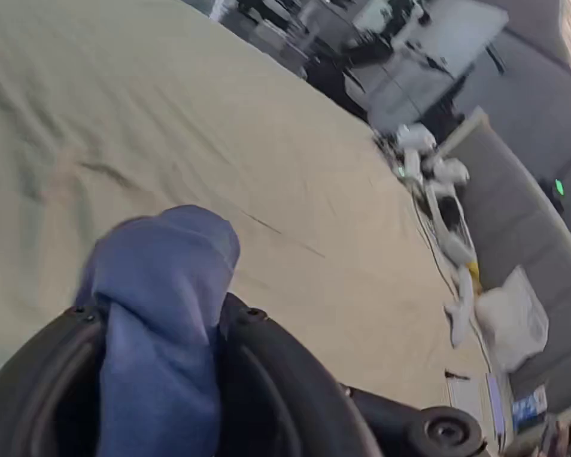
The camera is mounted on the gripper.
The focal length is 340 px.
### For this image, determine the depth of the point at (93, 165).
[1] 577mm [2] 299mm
2

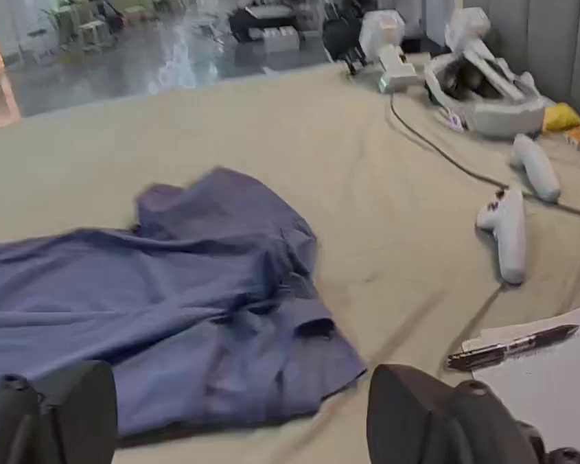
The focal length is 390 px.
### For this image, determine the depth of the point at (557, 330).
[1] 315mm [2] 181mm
1

